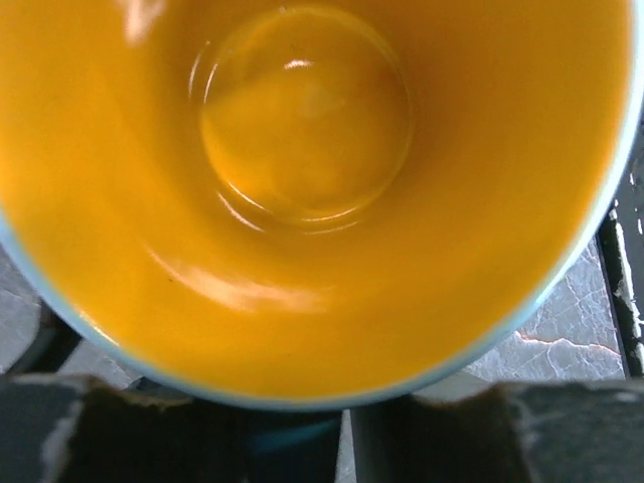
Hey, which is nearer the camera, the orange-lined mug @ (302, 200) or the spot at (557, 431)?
I'd say the spot at (557, 431).

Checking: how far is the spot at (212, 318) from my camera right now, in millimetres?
I'd estimate 73 mm.

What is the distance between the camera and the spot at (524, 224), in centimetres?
Its depth is about 7.0 cm.

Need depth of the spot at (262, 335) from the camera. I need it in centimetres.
About 7.2 cm from the camera.

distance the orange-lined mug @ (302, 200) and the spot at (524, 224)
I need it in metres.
That's roughly 0.084 m.

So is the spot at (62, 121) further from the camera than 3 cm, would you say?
yes

